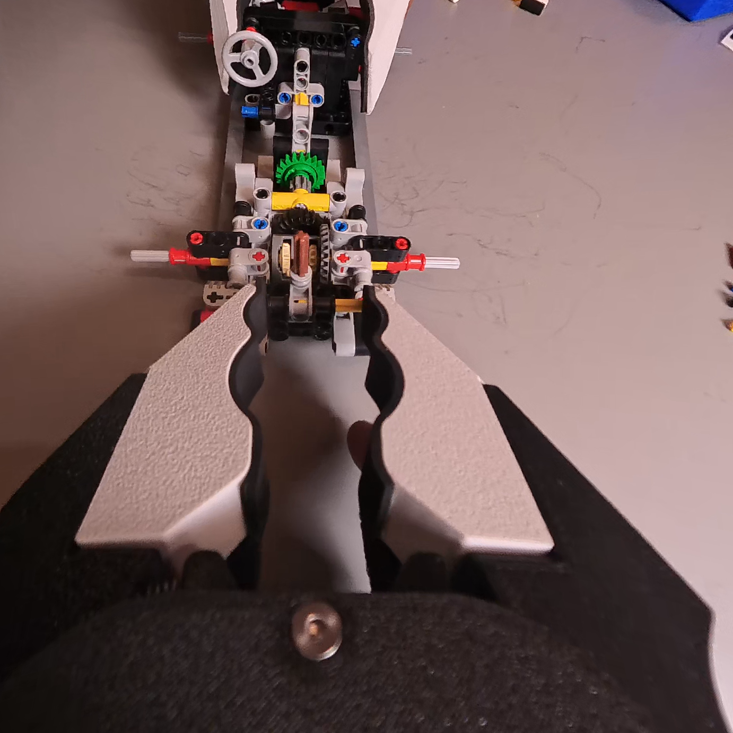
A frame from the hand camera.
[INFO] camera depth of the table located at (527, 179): 23.5 cm.
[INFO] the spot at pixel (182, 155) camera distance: 20.3 cm.
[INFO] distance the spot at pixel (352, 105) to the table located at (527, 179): 10.4 cm.
